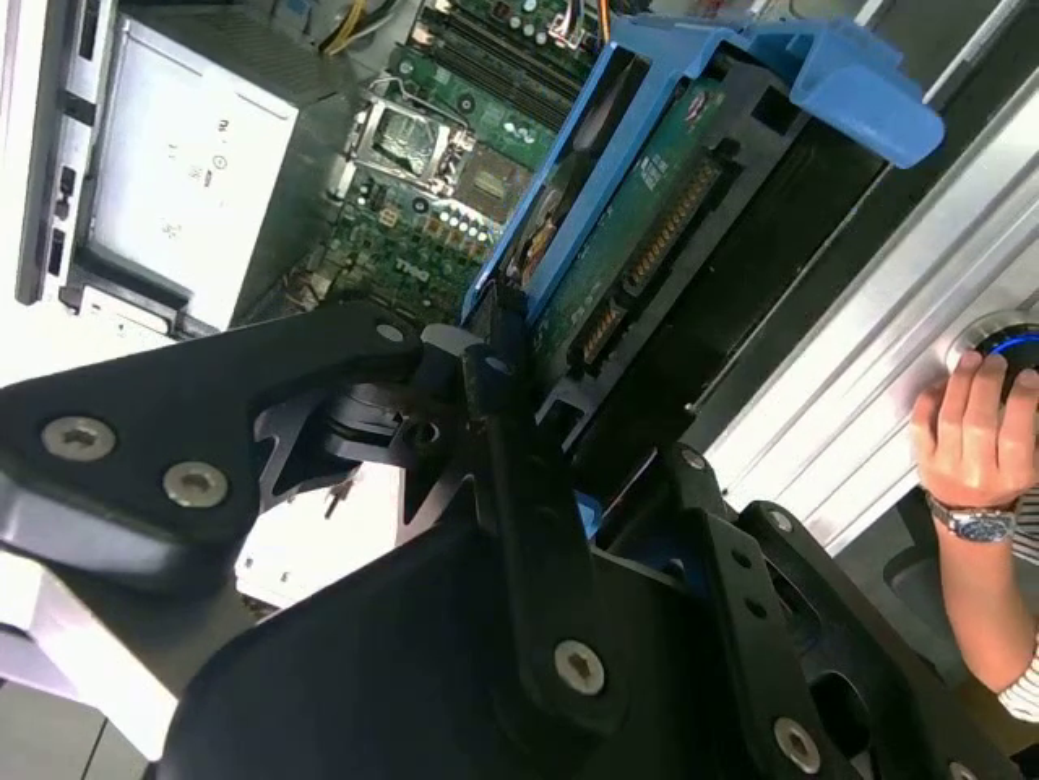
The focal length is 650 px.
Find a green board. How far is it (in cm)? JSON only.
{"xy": [672, 163], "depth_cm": 11.4}
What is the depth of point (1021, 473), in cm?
45.5
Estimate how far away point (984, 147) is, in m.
0.424
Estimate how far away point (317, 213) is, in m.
0.430
